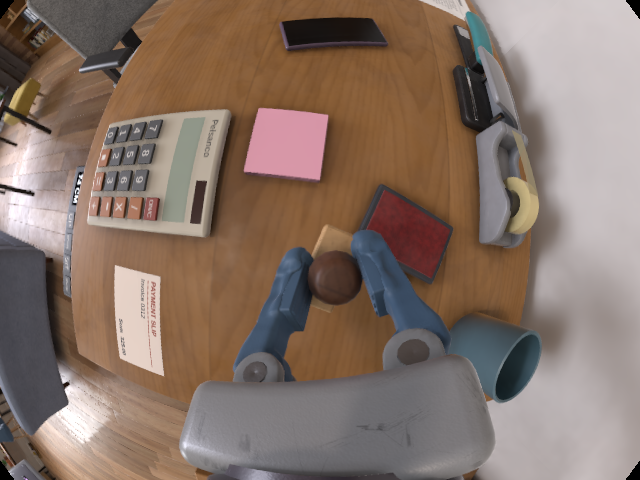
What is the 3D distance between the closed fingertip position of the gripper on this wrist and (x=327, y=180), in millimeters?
129

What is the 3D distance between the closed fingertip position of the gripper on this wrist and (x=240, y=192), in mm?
146

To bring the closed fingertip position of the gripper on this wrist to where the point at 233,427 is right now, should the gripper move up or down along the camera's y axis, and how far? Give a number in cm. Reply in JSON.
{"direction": "down", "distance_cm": 3.3}

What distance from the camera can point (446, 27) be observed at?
0.263 m

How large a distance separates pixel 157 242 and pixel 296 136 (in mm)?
189

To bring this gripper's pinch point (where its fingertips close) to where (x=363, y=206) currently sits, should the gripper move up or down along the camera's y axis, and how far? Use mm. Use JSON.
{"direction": "up", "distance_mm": 43}

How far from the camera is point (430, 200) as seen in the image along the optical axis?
0.790ft

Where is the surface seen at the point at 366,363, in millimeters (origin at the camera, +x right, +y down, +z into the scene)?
(51, 135, 228)

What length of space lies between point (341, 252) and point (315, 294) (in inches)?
0.90

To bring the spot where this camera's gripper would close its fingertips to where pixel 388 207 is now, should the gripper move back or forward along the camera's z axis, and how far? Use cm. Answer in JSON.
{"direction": "forward", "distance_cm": 10.1}

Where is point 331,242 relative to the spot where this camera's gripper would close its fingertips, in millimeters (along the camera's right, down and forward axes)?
(0, -7, 22)

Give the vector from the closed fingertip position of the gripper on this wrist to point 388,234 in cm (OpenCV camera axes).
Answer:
(5.9, -1.4, 10.0)

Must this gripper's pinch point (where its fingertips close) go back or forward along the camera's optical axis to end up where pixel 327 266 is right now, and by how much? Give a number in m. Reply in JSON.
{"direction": "back", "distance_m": 0.024}

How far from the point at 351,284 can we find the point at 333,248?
0.048 metres

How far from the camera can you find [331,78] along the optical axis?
238mm

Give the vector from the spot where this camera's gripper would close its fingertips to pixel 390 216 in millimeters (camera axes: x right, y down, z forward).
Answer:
(62, -32, 101)

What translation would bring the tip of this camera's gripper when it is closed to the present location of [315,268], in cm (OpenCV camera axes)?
(-1.0, 0.4, -1.9)

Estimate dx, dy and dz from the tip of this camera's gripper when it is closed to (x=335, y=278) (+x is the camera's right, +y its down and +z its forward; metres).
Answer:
(-0.001, 0.007, -0.024)

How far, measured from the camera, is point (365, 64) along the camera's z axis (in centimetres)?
24.3

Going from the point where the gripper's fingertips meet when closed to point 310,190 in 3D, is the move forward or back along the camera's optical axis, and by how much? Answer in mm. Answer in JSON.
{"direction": "forward", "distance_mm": 108}
